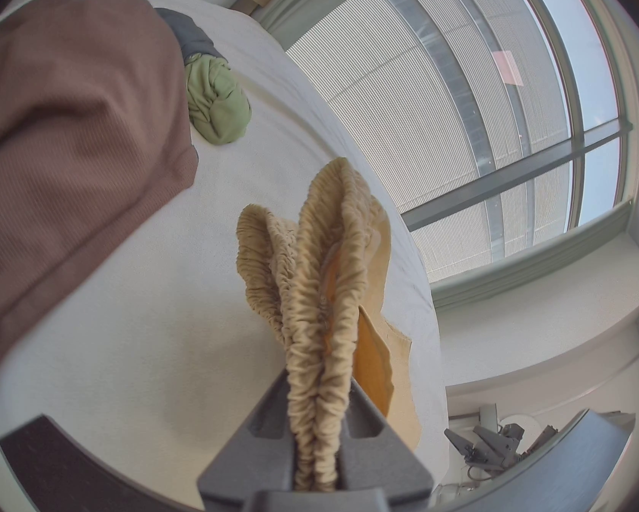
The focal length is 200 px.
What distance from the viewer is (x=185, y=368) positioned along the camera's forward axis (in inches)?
4.07

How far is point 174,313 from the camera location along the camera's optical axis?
0.112m

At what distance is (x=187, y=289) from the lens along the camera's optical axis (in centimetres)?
12.5

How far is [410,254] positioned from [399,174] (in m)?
0.592

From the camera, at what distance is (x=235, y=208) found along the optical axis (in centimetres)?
18.7

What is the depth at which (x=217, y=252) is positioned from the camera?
0.514ft

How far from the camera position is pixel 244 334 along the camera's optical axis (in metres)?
0.150

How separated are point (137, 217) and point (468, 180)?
165.6 centimetres

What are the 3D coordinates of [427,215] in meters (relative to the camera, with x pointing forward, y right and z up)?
(1.310, 0.782, 0.292)

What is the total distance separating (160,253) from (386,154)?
1.342 m

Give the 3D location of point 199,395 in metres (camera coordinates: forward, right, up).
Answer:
(0.103, -0.081, -0.095)

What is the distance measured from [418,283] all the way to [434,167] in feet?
2.713

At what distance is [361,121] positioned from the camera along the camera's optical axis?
1.037 meters

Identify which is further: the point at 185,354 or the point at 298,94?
the point at 298,94

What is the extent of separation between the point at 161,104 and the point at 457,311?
92.19 inches

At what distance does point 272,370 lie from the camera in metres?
0.156

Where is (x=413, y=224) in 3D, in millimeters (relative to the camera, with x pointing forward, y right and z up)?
(1364, 689, 230)

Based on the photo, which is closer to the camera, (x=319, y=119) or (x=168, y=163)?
(x=168, y=163)

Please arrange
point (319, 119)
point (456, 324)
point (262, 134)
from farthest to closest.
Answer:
point (456, 324) > point (319, 119) > point (262, 134)

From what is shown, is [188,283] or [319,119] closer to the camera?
[188,283]

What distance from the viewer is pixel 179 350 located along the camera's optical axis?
10.5 cm

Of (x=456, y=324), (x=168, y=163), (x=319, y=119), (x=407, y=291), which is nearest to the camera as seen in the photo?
(x=168, y=163)

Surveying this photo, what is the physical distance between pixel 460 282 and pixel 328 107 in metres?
1.691
